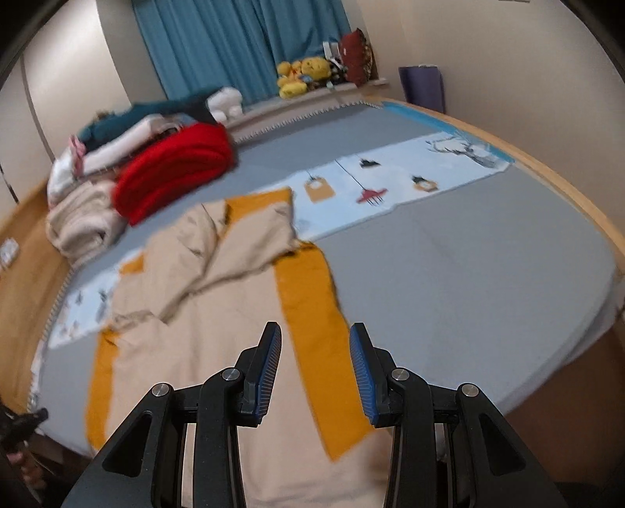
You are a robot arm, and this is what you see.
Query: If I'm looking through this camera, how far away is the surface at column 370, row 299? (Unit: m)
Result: 0.342 m
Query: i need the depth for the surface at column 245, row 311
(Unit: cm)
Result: 37.6 cm
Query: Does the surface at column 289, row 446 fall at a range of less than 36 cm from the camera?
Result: Yes
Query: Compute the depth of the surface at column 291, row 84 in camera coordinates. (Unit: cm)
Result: 110.3 cm
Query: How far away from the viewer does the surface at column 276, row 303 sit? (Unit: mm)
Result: 370 mm
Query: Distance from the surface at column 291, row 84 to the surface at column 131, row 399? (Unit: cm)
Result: 153.1 cm
